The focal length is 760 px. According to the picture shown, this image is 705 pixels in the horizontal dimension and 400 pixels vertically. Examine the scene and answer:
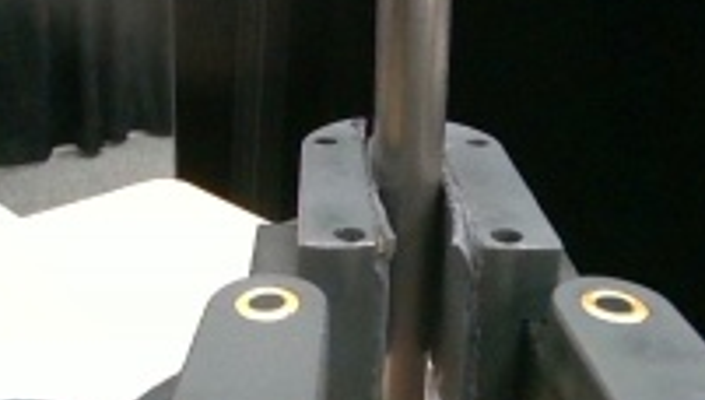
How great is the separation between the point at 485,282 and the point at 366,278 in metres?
0.012

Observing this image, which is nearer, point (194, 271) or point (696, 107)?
point (194, 271)

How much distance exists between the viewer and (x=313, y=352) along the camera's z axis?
0.064 m

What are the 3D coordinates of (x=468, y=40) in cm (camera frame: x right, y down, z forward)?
(20.1, -27.9, 132.3)

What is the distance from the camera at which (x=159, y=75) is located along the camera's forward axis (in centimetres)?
253.4

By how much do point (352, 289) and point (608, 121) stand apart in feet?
3.876

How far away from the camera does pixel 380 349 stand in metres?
0.082

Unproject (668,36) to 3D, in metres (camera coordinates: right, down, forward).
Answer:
(0.452, -0.234, 1.093)

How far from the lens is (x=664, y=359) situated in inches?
2.58

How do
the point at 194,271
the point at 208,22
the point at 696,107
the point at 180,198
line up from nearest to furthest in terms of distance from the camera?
the point at 194,271
the point at 180,198
the point at 696,107
the point at 208,22

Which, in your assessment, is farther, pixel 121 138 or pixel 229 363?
pixel 121 138

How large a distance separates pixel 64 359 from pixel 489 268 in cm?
40.0

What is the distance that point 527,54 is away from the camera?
1.249m

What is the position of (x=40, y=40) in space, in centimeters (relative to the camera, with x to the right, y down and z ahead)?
(-91.2, -46.6, 215.9)

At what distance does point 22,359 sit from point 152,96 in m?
2.219

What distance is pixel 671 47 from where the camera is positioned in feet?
3.590

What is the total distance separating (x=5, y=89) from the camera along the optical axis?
2.133 meters

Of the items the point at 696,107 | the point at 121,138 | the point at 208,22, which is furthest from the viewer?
the point at 121,138

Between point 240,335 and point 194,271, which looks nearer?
point 240,335

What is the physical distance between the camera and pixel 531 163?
1.293 meters

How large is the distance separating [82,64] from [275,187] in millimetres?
990

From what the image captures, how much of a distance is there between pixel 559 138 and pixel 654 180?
161mm

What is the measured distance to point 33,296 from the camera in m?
0.479
